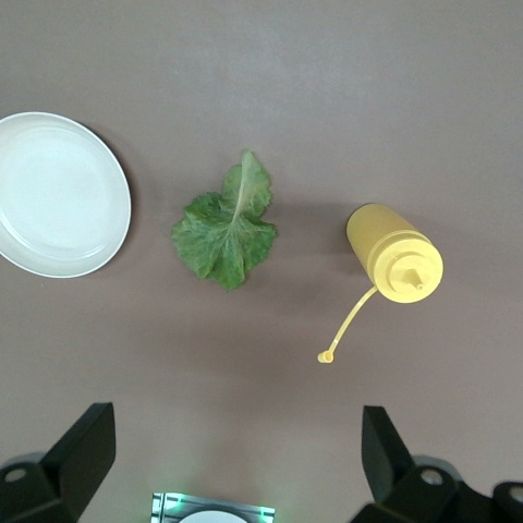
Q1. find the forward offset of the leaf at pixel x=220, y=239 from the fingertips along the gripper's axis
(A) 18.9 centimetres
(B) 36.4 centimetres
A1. (B) 36.4 centimetres

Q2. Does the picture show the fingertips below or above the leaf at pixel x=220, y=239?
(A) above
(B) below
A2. (B) below

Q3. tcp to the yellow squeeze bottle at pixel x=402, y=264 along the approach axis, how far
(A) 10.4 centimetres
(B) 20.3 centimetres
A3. (B) 20.3 centimetres

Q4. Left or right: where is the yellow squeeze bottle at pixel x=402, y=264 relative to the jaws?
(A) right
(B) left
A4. (A) right

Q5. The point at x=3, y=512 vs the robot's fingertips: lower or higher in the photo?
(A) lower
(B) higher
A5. (A) lower

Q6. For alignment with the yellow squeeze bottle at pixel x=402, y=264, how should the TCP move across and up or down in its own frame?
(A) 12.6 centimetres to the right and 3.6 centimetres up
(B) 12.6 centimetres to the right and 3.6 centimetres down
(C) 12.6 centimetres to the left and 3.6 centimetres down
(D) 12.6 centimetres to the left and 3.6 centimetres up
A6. (A) 12.6 centimetres to the right and 3.6 centimetres up

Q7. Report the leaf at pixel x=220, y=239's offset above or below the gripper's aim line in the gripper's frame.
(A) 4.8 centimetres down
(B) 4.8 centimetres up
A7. (B) 4.8 centimetres up

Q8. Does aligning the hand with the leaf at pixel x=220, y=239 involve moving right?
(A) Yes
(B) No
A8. (B) No

